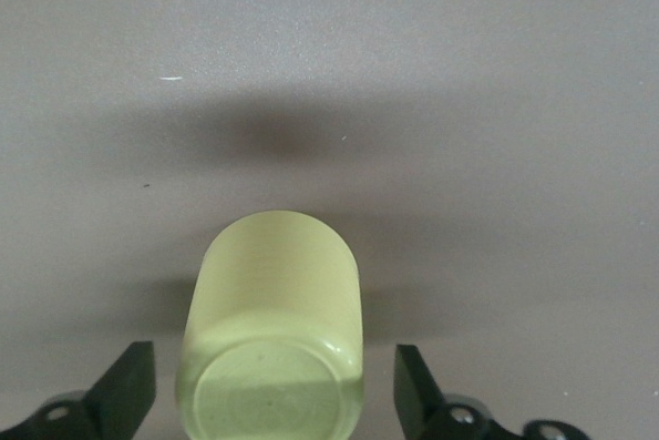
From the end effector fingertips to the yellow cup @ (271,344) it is 4.8 cm.
